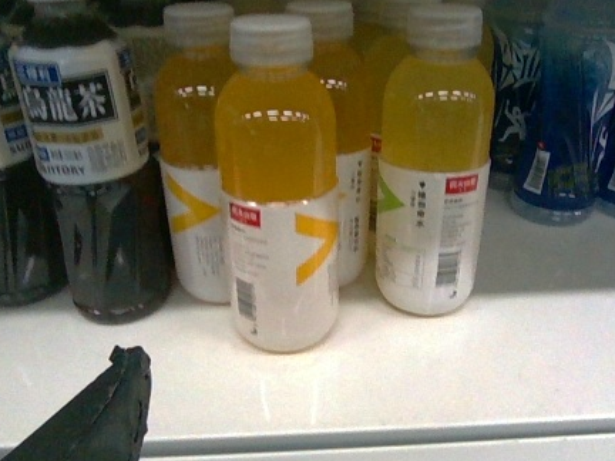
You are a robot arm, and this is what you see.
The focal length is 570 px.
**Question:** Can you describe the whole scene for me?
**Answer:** Several drink bottles stand on a white shelf, with dark ones on the left, yellow and orange ones in the middle and blue ones on the right. The black tip of a gripper shows at the lower left. The front part of the shelf is empty.

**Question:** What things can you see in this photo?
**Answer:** There are dark tea bottles, bottles of yellow and orange drink, some blue bottles, a white shelf and part of a black gripper.

**Question:** Depth of pixel column 227, row 428 from the viewer?
**Answer:** about 11.7 inches

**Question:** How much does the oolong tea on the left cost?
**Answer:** I can't tell its price from this photo.

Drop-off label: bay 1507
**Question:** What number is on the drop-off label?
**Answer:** Bay 1507

